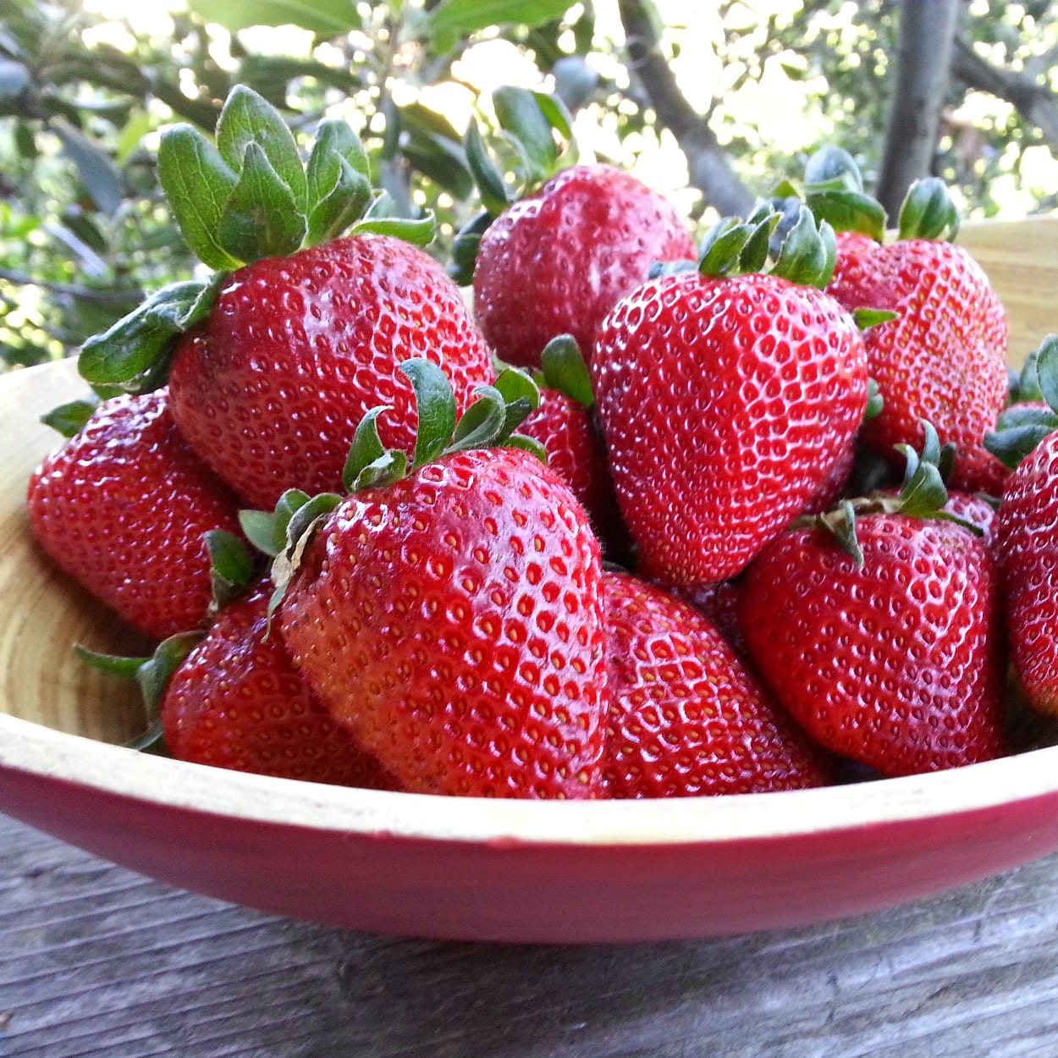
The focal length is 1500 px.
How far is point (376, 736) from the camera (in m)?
0.191
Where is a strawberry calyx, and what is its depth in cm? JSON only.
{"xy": [244, 221], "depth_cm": 21.3}
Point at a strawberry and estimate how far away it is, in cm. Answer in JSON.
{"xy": [454, 612], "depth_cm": 18.6}
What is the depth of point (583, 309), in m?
0.262
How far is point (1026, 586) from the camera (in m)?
0.215
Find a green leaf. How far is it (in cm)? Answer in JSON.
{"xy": [197, 190], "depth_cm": 21.3}
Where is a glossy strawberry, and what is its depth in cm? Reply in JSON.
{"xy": [724, 414], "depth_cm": 21.7}
